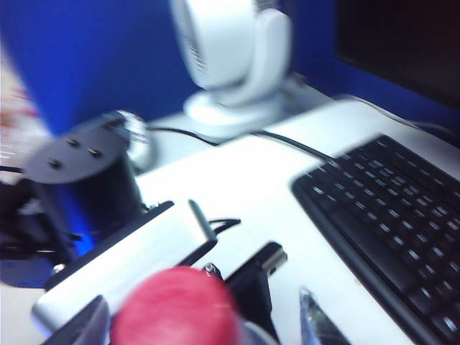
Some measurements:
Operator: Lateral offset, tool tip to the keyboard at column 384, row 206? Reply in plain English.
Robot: The left-right offset of the keyboard at column 384, row 206 with respect to the end effector is 6.6 in to the right.
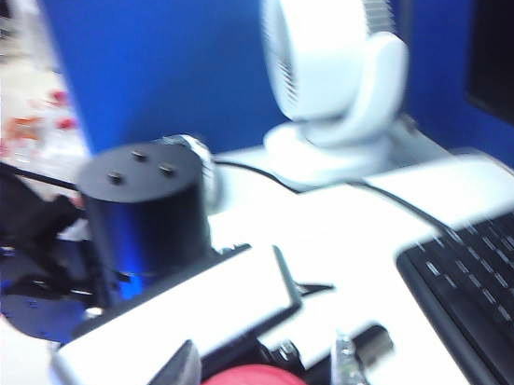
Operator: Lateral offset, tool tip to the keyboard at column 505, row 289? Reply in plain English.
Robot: The left-right offset of the keyboard at column 505, row 289 with respect to the end effector is 7.0 in to the right.
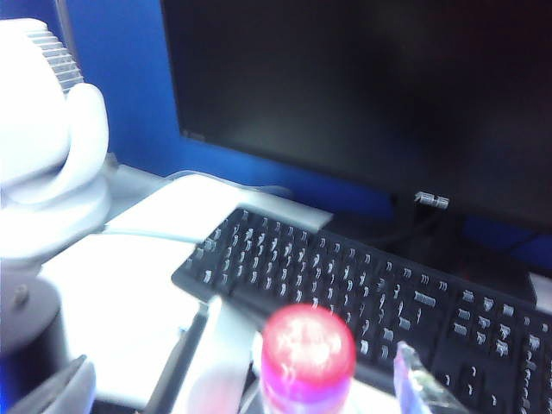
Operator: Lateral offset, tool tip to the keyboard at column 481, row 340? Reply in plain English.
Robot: The left-right offset of the keyboard at column 481, row 340 with respect to the end effector is 7.8 in to the right.
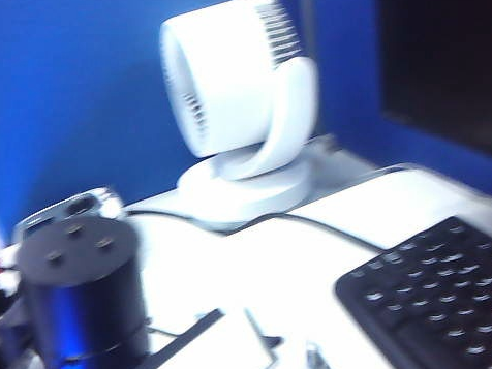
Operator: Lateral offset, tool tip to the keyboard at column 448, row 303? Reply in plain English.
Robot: The left-right offset of the keyboard at column 448, row 303 with respect to the end effector is 7.6 in to the right.
